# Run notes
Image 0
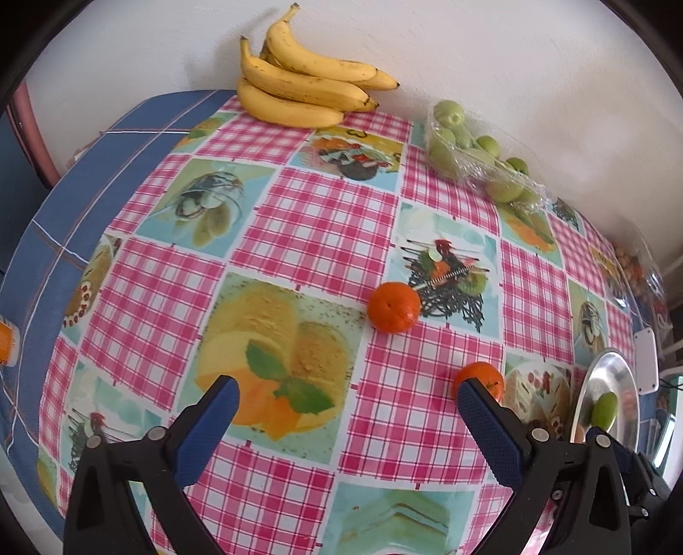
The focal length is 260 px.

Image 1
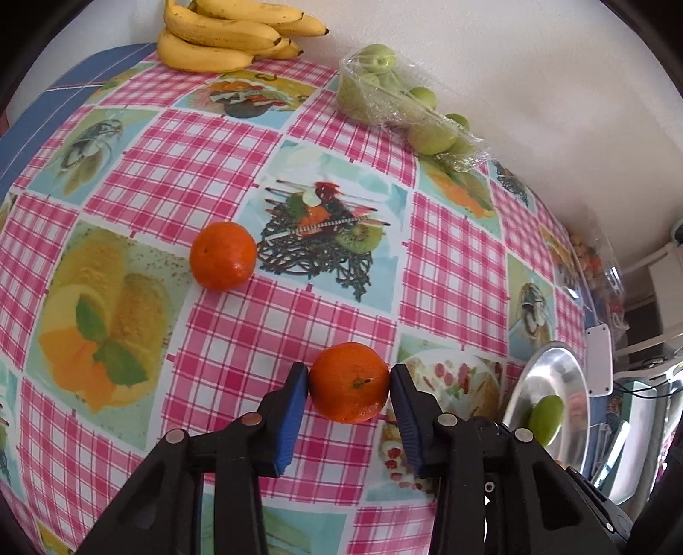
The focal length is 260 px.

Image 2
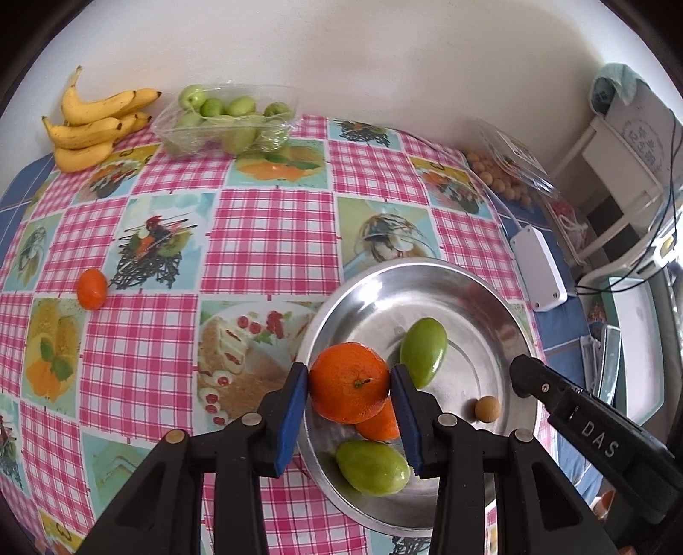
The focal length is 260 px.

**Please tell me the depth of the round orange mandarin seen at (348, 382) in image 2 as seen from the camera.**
4.4 in

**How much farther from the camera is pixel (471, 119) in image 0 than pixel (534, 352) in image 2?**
2.5 in

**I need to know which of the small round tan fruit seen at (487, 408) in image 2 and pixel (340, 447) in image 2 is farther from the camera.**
The small round tan fruit seen at (487, 408) in image 2

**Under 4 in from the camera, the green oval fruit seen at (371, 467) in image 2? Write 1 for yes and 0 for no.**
0

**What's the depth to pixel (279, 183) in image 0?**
9.3 in

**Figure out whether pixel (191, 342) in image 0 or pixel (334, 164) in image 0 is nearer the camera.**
Pixel (191, 342) in image 0

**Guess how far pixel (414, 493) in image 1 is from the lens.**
5.5 in

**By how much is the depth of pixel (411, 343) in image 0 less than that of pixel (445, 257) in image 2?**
3.3 in

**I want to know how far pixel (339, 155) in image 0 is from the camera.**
10.5 in

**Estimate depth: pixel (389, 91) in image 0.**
11.8 in

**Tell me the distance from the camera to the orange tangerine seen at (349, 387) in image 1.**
4.3 in

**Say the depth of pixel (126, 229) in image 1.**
4.8 in

